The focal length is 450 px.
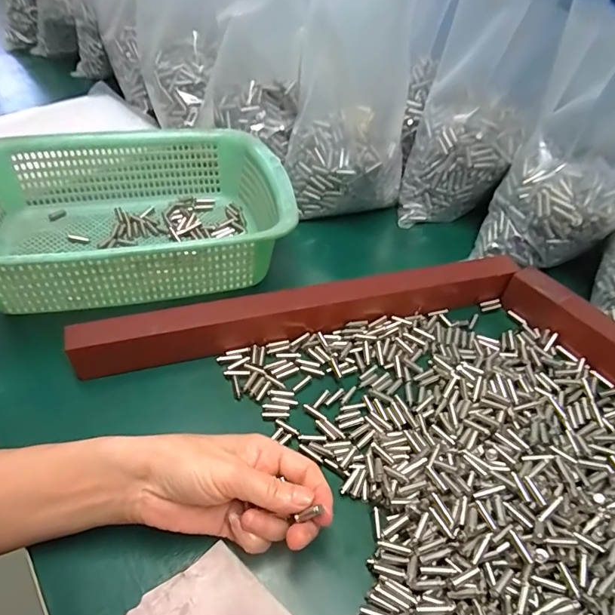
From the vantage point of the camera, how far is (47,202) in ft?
1.66

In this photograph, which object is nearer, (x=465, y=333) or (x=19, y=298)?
(x=19, y=298)

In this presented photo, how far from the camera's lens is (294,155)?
0.52 meters

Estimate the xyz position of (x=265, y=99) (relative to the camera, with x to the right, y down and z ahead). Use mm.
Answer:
(-49, -226, 550)

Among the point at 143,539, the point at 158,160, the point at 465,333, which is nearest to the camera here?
the point at 143,539

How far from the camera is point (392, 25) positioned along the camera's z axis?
0.51 meters

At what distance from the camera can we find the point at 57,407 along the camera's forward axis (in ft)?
1.15

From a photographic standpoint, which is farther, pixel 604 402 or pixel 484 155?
pixel 484 155

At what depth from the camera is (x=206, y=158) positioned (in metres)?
0.54

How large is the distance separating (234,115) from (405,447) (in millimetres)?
410

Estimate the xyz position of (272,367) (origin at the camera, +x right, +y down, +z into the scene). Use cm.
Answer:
(-3.0, 5.3, 37.5)

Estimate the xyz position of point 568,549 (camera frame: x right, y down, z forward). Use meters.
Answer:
(0.160, 0.150, 0.266)

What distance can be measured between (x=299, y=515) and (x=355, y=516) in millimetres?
65

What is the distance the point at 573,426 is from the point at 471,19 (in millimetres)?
381

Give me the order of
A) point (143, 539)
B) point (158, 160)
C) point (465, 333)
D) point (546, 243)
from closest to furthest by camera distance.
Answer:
point (143, 539) → point (465, 333) → point (546, 243) → point (158, 160)

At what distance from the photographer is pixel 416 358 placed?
0.39m

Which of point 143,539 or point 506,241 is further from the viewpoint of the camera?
point 506,241

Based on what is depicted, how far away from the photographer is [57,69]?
85.0 cm

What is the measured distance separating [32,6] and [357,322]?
2.790ft

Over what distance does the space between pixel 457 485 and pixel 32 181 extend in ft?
1.66

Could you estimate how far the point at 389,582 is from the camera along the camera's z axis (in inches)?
9.89

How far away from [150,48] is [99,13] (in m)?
0.19

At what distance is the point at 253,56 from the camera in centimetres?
52.6
